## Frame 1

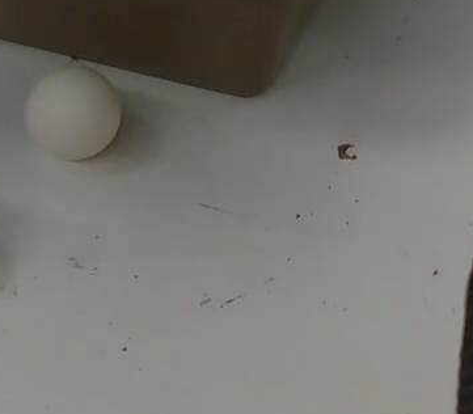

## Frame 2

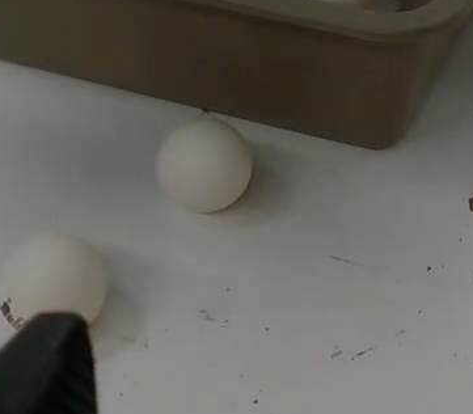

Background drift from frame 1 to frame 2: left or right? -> Right.
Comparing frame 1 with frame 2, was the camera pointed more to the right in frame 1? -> Yes.
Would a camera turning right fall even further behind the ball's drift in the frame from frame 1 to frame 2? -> No.
